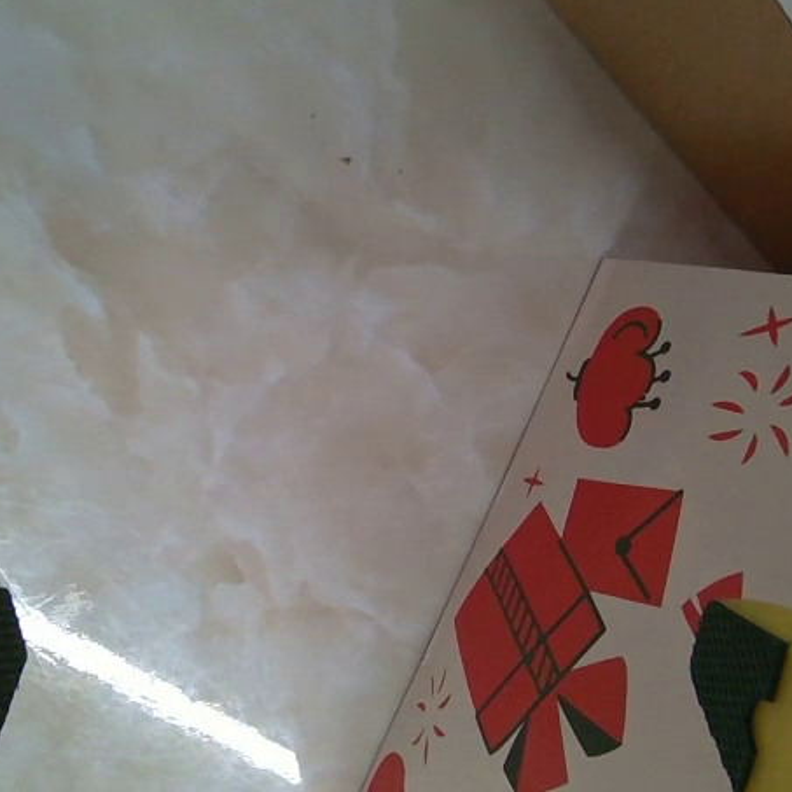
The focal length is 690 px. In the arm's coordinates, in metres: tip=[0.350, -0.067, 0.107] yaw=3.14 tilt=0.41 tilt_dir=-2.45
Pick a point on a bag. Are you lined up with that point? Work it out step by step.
Bag: pixel (679, 567)
Going straight down, the gripper lands at: (244, 440)
Offset right in the image ≈ 0.076 m
Offset up in the image ≈ -0.013 m
Image right, in the arm's axes = (cos(yaw), sin(yaw)) = (cos(3.14), sin(3.14)) = (-1.000, 0.002)
Image up, in the arm's axes = (-sin(yaw), cos(yaw)) = (-0.002, -1.000)
Move = offset right × image right + offset up × image up = 0.076 × (-1.000, 0.002) + (-0.013) × (-0.002, -1.000) = (-0.076, 0.013) m
Goal = tip + move = (0.350, -0.067) + (-0.076, 0.013) = (0.274, -0.054) m
Distance to move = √((-0.076)² + 0.013²) = 0.077 m
Lined up (within 0.02 m)? 0.077 ≥ 0.02, so no
